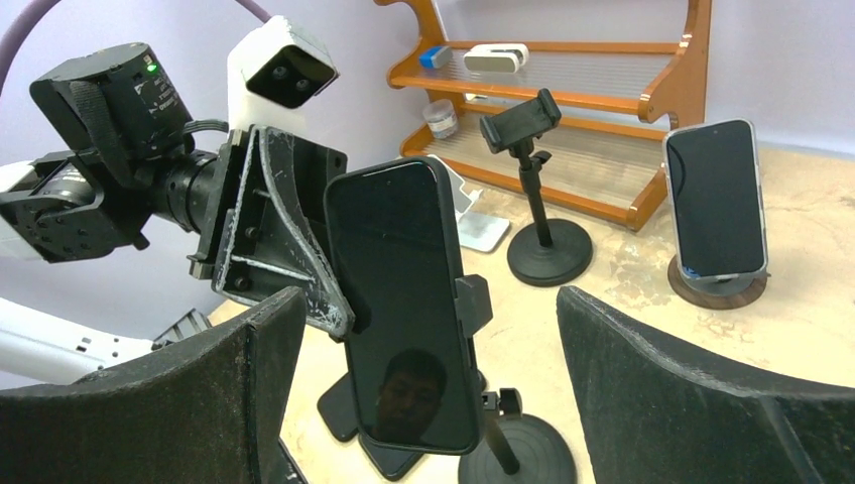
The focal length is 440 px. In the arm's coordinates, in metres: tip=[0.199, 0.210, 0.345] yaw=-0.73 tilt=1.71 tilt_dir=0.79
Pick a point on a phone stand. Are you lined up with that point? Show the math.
Phone stand: at (728, 294)
Where the gripper would land if lowered straight down: below the image
Offset right in the image ≈ 0.207 m
Offset up in the image ≈ 0.202 m
Image right, in the arm's axes = (cos(yaw), sin(yaw)) = (cos(-0.73), sin(-0.73)) = (0.745, -0.667)
Image up, in the arm's axes = (-sin(yaw), cos(yaw)) = (0.667, 0.745)
Move = offset right × image right + offset up × image up = 0.207 × (0.745, -0.667) + 0.202 × (0.667, 0.745) = (0.289, 0.012) m
Goal = tip + move = (0.199, 0.210) + (0.289, 0.012) = (0.488, 0.222) m
Distance to move = √(0.289² + 0.012²) = 0.289 m
Lined up (within 0.02 m)? 0.289 ≥ 0.02, so no
